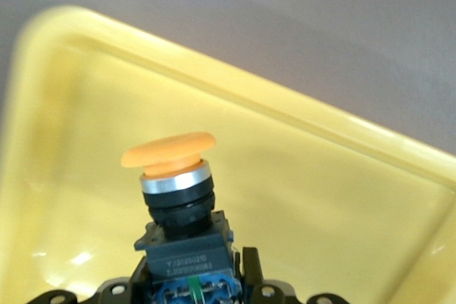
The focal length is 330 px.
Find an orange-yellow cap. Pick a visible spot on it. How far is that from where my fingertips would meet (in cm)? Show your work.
Where the fingertips would meet: at (204, 265), depth ≈ 16.4 cm
Orange-yellow cap: at (166, 157), depth ≈ 12.1 cm
Ahead = object depth - fingertip depth = 12.1 - 16.4 = -4.3 cm
Right of the fingertips ≈ -1.2 cm
Down from the fingertips ≈ -5.6 cm
Distance = √(ahead² + right² + down²) = √((-4.3)² + (-1.2)² + (-5.6)²) = 7.2 cm
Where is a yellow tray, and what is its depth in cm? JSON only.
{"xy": [355, 211], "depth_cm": 24.1}
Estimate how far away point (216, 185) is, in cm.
23.8
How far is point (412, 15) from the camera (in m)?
0.201
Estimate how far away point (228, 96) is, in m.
0.209
